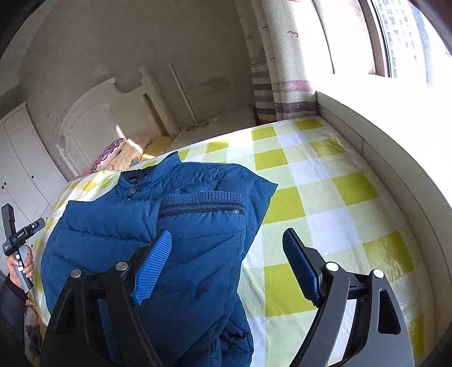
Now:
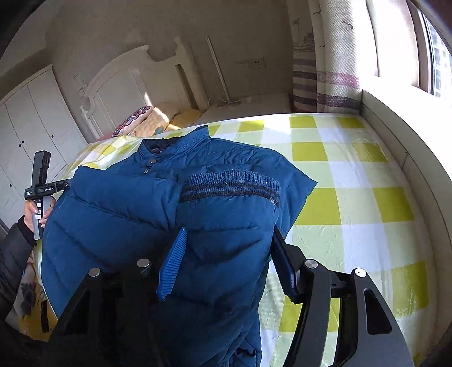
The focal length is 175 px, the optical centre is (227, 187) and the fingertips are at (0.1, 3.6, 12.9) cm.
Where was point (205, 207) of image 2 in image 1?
[182, 221]
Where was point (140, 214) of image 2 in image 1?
[128, 232]
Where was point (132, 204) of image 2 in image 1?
[121, 225]
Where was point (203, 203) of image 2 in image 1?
[180, 218]
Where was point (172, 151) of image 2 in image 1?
[149, 179]
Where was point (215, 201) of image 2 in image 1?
[190, 216]
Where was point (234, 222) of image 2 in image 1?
[207, 231]
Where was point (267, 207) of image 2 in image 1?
[231, 217]
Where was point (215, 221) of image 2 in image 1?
[191, 231]
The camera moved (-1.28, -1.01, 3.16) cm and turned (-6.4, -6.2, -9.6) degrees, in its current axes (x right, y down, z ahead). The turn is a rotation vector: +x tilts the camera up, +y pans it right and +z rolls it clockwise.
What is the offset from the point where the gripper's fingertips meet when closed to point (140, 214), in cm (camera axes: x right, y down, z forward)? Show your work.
Match in image 1: (128, 232)
Lens distortion: too large to triangulate
Depth ≈ 15.4 cm
Right of the camera ≈ -8.4 cm
Down from the camera ≈ 2.7 cm
From the fingertips = (right, down, depth) - fingertips = (-8.4, 2.7, 15.4) - (0.1, 3.6, 12.9) = (-8.5, -0.9, 2.5) cm
Between the fingers? no
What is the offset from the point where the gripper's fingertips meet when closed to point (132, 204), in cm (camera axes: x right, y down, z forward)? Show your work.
Match in image 1: (121, 225)
Lens distortion: too large to triangulate
Depth ≈ 15.8 cm
Right of the camera ≈ -9.6 cm
Down from the camera ≈ 1.8 cm
From the fingertips = (right, down, depth) - fingertips = (-9.6, 1.8, 15.8) - (0.1, 3.6, 12.9) = (-9.7, -1.8, 2.9) cm
Between the fingers? no
